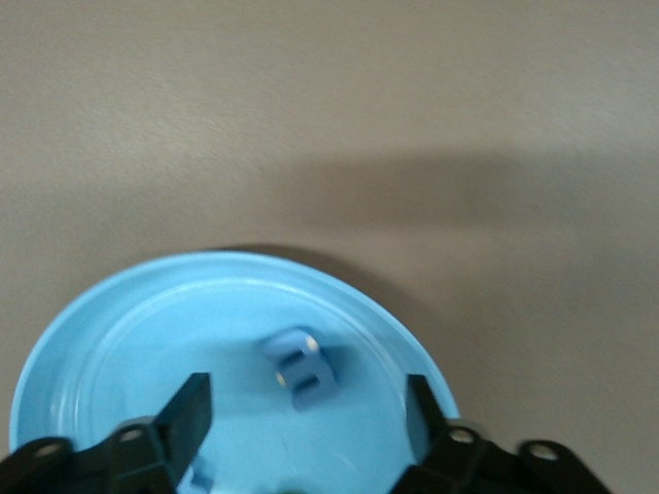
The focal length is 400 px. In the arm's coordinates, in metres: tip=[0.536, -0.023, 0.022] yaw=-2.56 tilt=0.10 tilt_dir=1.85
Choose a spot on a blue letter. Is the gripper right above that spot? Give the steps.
Blue letter: pixel (299, 368)
Going straight down, the gripper lands at: (310, 383)
Error right in the image ≈ -0.005 m
Error up in the image ≈ 0.007 m
Image right, in the arm's axes = (cos(yaw), sin(yaw)) = (cos(-2.56), sin(-2.56)) = (-0.836, -0.549)
Image up, in the arm's axes = (-sin(yaw), cos(yaw)) = (0.549, -0.836)
Move = error right × image right + error up × image up = -0.005 × (-0.836, -0.549) + 0.007 × (0.549, -0.836) = (0.008, -0.003) m
New position = tip + move = (0.536, -0.023) + (0.008, -0.003) = (0.544, -0.026) m
Length of the move = √(0.008² + (-0.003)²) = 0.009 m
Lined up (within 0.02 m)? 0.009 < 0.02, so yes
